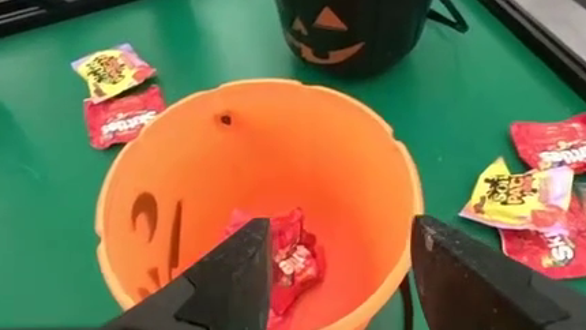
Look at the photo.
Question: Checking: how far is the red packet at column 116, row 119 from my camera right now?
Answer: 45.9cm.

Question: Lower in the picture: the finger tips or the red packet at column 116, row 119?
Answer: The finger tips.

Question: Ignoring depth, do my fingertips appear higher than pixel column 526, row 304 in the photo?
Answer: Yes.

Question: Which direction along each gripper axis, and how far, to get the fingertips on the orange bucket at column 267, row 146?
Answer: 3.2cm to the left / 4.3cm down / 21.3cm forward.

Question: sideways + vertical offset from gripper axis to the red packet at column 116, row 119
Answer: 19.8cm to the left / 5.8cm down.

